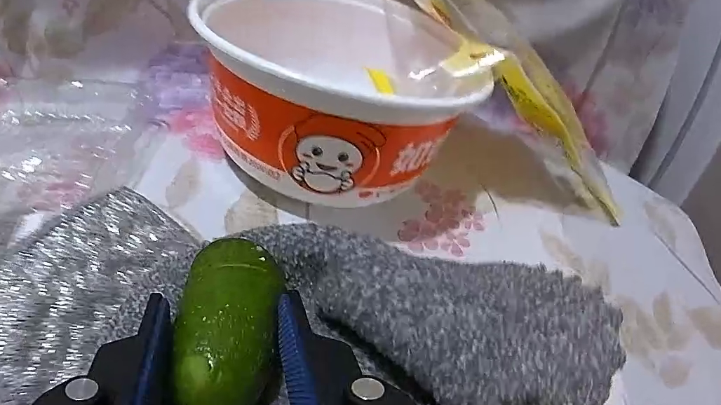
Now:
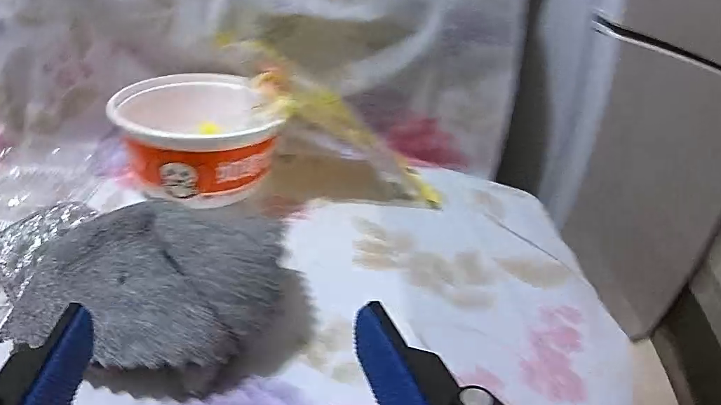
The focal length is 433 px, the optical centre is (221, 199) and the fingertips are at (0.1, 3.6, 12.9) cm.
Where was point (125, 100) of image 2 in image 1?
[214, 10]
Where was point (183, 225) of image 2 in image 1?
[435, 308]
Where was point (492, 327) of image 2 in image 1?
out of view
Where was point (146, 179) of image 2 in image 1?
[251, 149]
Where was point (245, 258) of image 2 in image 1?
[577, 381]
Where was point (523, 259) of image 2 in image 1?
[704, 310]
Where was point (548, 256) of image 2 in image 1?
[717, 303]
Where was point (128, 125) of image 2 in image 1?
[242, 57]
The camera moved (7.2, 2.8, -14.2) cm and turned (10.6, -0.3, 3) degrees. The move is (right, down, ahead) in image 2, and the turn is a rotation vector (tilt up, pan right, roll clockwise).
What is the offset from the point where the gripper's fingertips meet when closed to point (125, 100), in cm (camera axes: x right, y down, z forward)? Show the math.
Match in image 1: (214, 10)
Lens distortion: small
With the camera's turn undone = (214, 10) rotated by (-10.6, 0.3, -3) degrees = (209, 100)
Parallax in x = 209 − 125 = 84 px
Pixels from centre = 209 − 221 = -12 px
Depth = (focal length × move right − pixels from centre × move ahead) / parallax = (433 × 7.2 − (-12) × (-14.2)) / 84 = (3117.6 − 170.4) / 84 = 2947.2 / 84 = 35.1 cm
Right of the camera ≈ -8.0 cm
Down from the camera ≈ -8.3 cm
From the fingertips = (right, down, depth) − fingertips = (-8.0, -8.3, 35.1) − (0.1, 3.6, 12.9) = (-8.1, -11.9, 22.2) cm
Between the fingers? no
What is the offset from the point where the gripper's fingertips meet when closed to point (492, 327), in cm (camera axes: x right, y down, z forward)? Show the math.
Match in image 1: out of view, so can't triangulate
Estimated depth ≈ 20.9 cm
Right of the camera ≈ 15.8 cm
Down from the camera ≈ 7.5 cm
From the fingertips = (right, down, depth) − fingertips = (15.8, 7.5, 20.9) − (0.1, 3.6, 12.9) = (15.7, 3.9, 8.0) cm
Between the fingers? no
